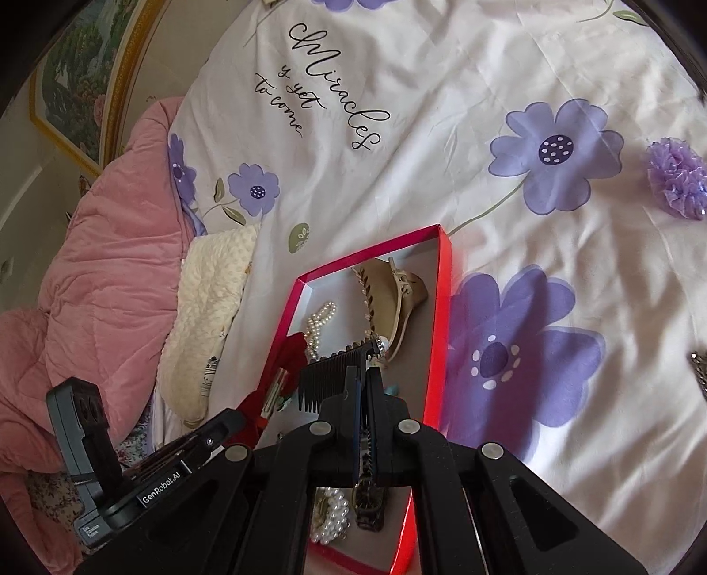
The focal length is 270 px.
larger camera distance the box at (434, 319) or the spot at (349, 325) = the spot at (349, 325)
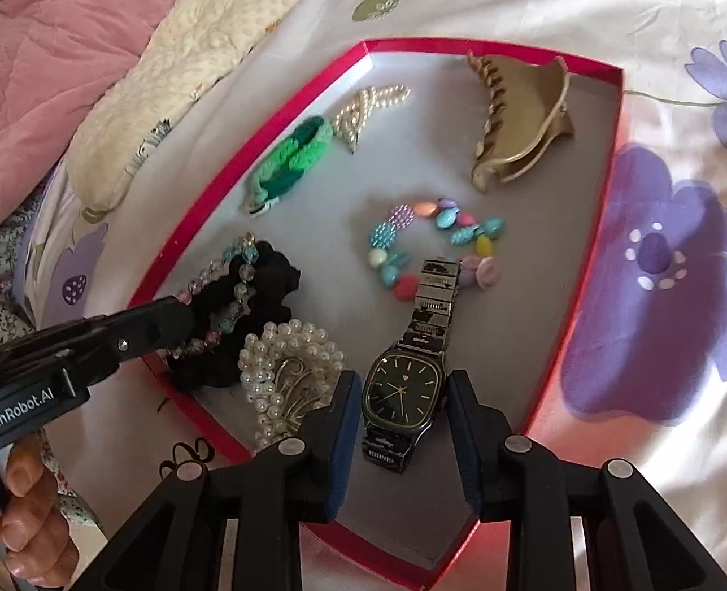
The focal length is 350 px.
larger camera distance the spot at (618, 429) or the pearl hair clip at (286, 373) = the pearl hair clip at (286, 373)
